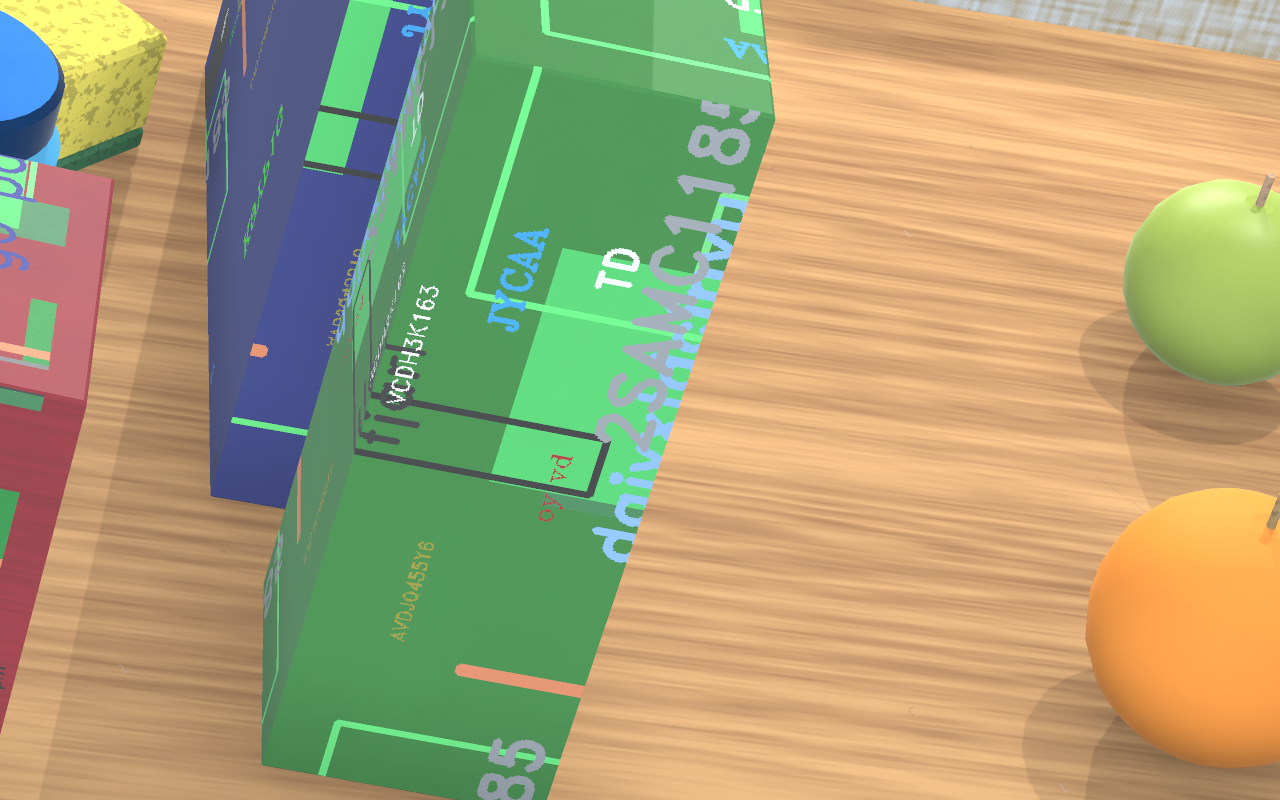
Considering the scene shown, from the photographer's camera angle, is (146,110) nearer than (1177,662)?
No

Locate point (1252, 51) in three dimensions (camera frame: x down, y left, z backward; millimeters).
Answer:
(-133, -233, -2181)

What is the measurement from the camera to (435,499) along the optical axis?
134.4 centimetres

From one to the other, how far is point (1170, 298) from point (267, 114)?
27.8 centimetres

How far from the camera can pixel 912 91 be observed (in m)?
1.728

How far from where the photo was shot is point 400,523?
134.8 centimetres

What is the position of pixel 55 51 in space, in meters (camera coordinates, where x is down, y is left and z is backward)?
(-0.094, 0.158, -1.550)

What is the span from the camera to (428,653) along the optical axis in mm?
1371

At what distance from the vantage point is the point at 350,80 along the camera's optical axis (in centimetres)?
139.9

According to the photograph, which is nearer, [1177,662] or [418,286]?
[418,286]

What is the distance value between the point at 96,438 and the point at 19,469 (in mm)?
270

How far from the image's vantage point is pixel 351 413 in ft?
4.435

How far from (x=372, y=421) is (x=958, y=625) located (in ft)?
0.790

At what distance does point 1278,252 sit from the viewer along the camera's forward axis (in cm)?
160.9

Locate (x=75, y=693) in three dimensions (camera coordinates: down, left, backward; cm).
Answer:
(7.1, 13.7, -139.3)

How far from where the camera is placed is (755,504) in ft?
5.031

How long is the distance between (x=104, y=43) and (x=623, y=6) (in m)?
0.290

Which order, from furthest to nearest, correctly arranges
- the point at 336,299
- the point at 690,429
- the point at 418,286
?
the point at 690,429 → the point at 336,299 → the point at 418,286

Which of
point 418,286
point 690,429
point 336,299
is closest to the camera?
point 418,286

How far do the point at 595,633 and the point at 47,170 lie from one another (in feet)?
0.630

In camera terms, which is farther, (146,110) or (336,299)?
(146,110)

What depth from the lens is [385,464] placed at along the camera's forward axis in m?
1.338

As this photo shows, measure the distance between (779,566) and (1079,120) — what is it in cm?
27.8
